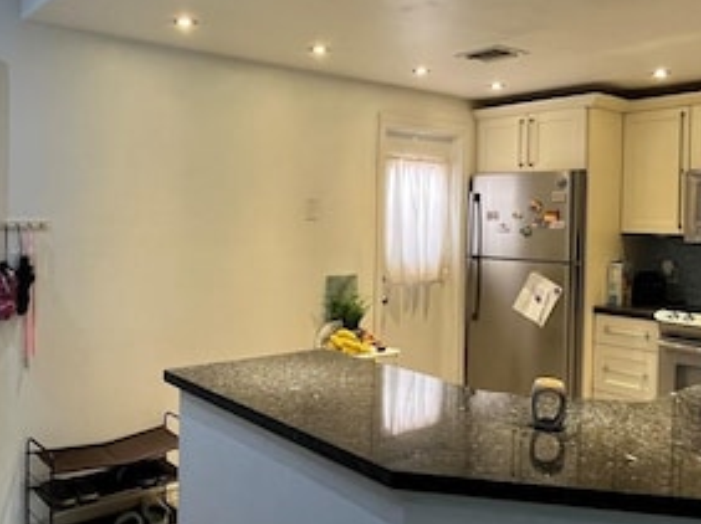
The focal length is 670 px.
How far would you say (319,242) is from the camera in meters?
3.91

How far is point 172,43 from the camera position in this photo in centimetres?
312

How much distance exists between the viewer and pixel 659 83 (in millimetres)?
4360

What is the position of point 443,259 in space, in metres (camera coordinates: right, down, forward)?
(0.59, -0.03, 4.75)

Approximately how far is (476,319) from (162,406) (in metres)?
2.36

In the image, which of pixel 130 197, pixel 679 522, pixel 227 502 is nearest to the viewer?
pixel 679 522

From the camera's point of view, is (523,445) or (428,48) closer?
(523,445)

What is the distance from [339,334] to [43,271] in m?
1.53

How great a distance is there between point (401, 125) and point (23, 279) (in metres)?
2.57

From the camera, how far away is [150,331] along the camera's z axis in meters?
3.19

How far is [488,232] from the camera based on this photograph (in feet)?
15.5

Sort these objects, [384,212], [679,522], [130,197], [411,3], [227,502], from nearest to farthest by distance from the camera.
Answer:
[679,522]
[227,502]
[411,3]
[130,197]
[384,212]

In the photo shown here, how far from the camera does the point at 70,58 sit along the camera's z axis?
9.21 feet

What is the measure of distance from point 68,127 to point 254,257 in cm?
121

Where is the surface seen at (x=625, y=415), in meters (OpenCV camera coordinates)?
(0.64, 0.37, 1.76)

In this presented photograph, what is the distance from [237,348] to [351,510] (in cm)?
213

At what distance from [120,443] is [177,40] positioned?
191cm

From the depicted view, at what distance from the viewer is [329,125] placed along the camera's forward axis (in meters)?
3.92

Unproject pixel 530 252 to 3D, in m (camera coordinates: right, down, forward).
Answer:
(1.10, -0.08, 4.53)

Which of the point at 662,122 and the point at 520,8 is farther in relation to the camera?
the point at 662,122

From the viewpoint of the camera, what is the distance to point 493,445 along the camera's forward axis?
1513 mm

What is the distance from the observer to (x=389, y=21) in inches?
111

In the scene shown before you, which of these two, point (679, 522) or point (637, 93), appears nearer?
point (679, 522)
